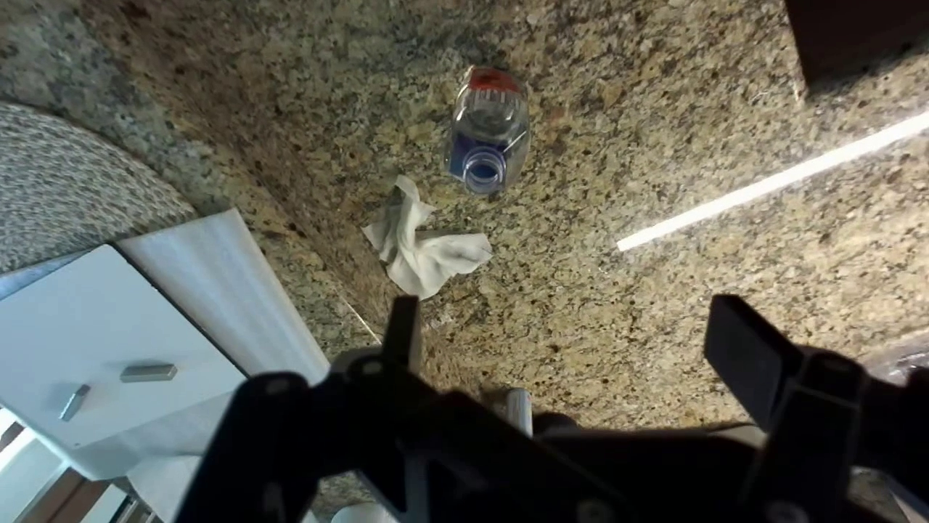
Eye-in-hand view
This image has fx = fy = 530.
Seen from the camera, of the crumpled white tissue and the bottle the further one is the crumpled white tissue.
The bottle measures 2.8 inches across.
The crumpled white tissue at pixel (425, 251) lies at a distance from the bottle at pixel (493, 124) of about 8.2 inches.
